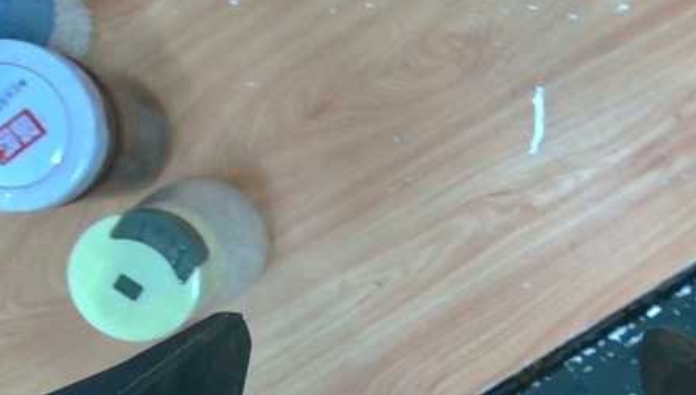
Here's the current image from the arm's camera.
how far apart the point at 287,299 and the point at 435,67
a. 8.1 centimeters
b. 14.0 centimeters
b.
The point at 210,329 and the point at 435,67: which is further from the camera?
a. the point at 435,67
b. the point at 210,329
a.
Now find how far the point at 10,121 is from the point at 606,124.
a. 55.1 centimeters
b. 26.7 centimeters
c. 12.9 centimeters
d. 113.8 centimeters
b.
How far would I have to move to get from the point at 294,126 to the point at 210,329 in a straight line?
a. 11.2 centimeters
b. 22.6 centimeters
b.
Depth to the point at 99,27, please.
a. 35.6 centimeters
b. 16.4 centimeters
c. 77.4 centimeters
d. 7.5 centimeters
a.
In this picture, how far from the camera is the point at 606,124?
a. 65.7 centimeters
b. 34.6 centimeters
b.
